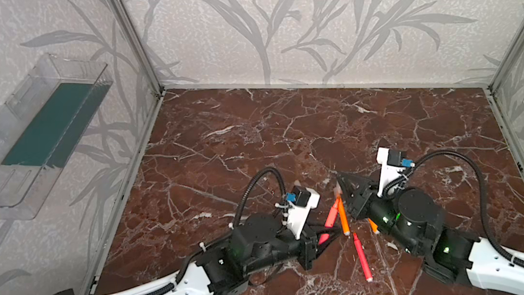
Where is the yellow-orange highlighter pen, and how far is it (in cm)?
(345, 226), 90.7 cm
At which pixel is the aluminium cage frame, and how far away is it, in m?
(154, 80), 1.226 m
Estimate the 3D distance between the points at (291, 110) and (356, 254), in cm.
50.8
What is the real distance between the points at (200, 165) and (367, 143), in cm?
50.4
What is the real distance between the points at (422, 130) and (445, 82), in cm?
27.2
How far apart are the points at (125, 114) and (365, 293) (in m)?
0.85
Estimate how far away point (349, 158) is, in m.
1.05
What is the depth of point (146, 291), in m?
0.51
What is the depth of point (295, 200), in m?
0.66
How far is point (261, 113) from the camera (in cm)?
116.9
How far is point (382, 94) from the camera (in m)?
1.23
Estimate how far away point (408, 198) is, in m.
0.57
